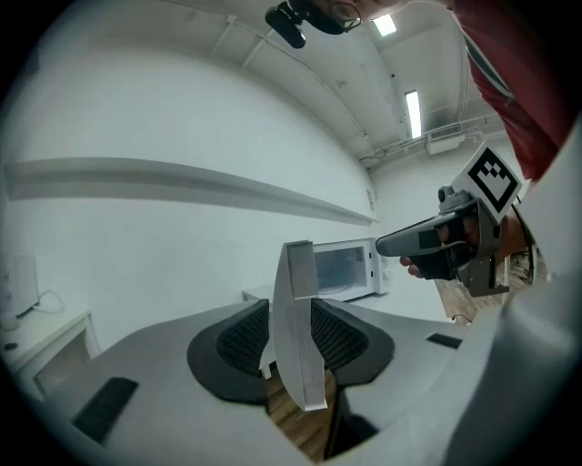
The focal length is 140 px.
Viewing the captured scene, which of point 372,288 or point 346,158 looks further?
point 346,158

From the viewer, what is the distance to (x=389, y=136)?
2.46 meters

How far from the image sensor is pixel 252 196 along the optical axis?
100.9cm

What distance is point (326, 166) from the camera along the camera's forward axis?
5.510 feet

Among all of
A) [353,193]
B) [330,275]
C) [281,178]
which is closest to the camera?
[330,275]

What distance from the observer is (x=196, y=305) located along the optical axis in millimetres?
625

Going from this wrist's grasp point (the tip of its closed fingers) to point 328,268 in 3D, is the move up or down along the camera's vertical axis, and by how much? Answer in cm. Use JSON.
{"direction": "down", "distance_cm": 14.0}

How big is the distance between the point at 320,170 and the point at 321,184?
19.5 centimetres

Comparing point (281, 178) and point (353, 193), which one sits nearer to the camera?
point (281, 178)

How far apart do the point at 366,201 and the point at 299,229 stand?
216.9cm

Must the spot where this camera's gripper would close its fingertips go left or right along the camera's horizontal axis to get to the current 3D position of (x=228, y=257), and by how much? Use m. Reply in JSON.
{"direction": "left", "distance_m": 0.411}

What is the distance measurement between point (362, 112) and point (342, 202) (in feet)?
6.33

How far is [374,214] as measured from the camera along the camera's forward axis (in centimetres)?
311.1

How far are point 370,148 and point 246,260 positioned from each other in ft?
11.27

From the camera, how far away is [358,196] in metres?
2.42

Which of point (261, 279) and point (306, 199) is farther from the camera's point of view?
point (306, 199)

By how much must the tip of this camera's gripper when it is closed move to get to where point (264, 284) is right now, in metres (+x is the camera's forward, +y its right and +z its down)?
(0.846, -0.215, 0.331)

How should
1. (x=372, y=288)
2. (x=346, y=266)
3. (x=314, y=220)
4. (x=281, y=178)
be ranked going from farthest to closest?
(x=314, y=220)
(x=281, y=178)
(x=346, y=266)
(x=372, y=288)

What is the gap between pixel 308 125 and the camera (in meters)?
1.59

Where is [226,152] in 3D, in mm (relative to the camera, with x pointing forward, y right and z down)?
(748, -414, -502)

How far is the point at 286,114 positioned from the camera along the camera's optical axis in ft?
4.24

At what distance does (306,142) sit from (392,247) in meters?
1.69

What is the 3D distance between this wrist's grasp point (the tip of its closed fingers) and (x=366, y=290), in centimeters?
53.0

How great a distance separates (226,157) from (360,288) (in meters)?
1.00

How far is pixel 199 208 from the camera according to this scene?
0.73 m

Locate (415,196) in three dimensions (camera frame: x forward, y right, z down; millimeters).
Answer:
(2820, 3195, -934)

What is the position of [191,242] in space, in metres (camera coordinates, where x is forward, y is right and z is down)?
(0.674, -0.572, 0.060)
